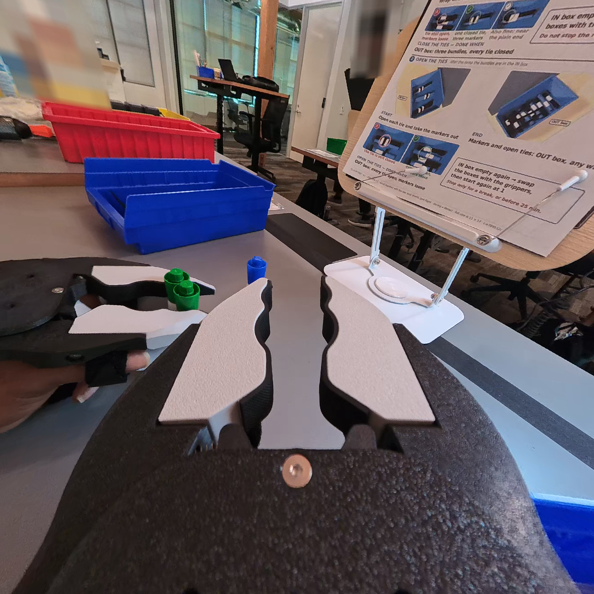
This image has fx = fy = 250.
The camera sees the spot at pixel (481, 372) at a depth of 33.6 centimetres.
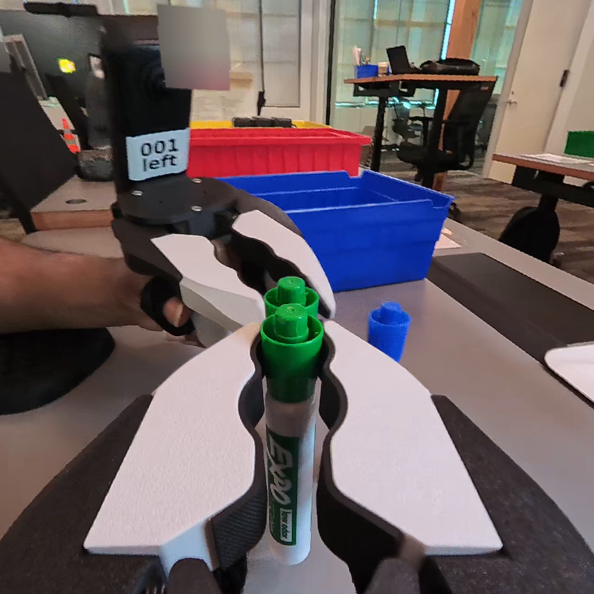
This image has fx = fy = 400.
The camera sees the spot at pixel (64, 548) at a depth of 5.7 centimetres.
